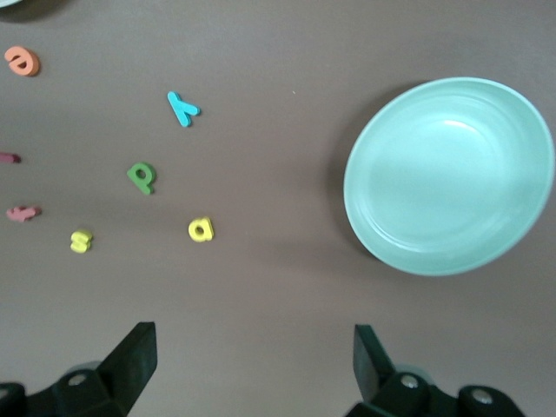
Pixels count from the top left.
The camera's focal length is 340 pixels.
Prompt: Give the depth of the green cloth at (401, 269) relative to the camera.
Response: I can't find the green cloth in this picture.

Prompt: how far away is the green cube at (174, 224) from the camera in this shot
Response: I'd need a view that shows the green cube, and this one doesn't.

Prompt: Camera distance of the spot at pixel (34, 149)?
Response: roughly 360 mm

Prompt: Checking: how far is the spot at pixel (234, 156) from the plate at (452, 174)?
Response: roughly 226 mm

